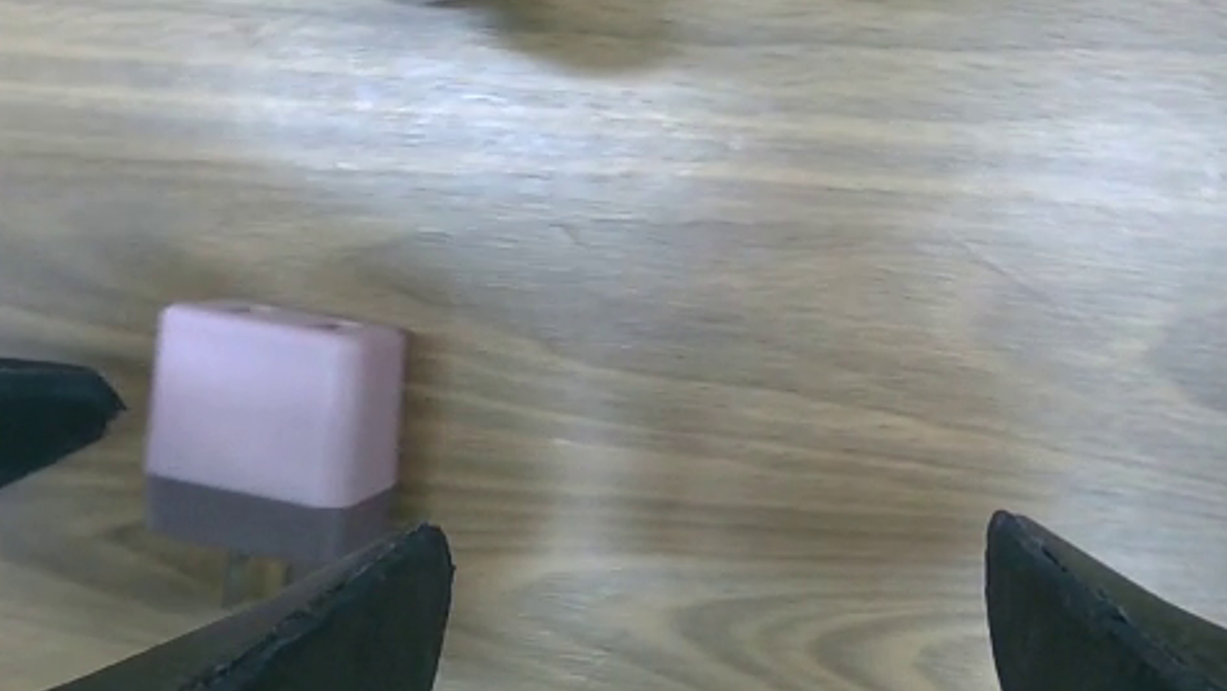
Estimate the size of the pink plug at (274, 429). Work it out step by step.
Real size ≈ 4.6 cm
Endpoints: (265, 555), (283, 311)
Size in the image = √((283 - 265)² + (555 - 311)²) = 245 px
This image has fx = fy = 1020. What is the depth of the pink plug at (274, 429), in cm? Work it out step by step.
Depth = focal length · real size / size in the image = 1020 · 4.6 / 245 = 19.2 cm
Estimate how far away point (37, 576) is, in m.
0.222
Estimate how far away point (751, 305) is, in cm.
20.0
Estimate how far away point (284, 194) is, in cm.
20.4
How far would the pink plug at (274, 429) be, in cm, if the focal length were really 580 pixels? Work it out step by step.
Depth = focal length · real size / size in the image = 580 · 4.6 / 245 = 10.9 cm
